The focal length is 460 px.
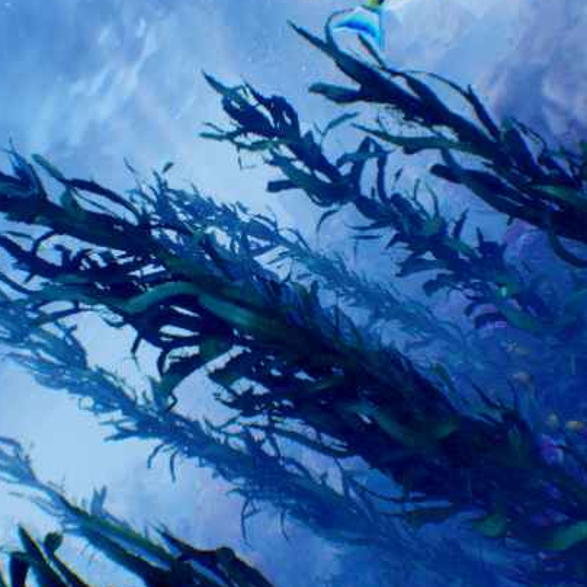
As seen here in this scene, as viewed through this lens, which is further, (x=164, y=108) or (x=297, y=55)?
(x=164, y=108)

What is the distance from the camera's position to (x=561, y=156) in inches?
127

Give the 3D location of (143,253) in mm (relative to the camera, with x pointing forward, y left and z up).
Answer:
(3288, 1099, 297)

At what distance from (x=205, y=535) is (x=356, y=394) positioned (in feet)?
44.2

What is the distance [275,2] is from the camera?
18412 millimetres

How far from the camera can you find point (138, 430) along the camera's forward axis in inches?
247

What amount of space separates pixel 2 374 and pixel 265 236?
24.9 meters

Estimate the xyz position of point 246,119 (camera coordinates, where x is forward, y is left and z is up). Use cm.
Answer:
(417, 45, 162)

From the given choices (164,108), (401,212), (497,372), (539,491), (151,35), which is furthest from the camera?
(164,108)

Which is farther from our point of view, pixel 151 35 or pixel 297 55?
pixel 297 55

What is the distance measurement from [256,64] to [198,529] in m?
18.1

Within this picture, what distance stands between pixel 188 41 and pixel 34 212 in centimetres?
2430

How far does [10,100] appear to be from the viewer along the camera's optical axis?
12107mm

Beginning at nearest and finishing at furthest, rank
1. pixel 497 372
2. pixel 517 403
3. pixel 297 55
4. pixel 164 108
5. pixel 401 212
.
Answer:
pixel 401 212
pixel 517 403
pixel 497 372
pixel 297 55
pixel 164 108

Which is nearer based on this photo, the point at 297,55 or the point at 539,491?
the point at 539,491

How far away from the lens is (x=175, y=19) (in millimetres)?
19873

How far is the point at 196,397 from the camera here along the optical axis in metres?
24.3

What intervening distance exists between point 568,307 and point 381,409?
294 cm

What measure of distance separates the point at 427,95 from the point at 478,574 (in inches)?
238

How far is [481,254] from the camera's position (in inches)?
207

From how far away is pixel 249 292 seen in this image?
3545 mm

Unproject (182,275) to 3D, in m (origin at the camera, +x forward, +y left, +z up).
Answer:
(3.32, 0.82, 0.14)

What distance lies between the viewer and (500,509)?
3745 mm
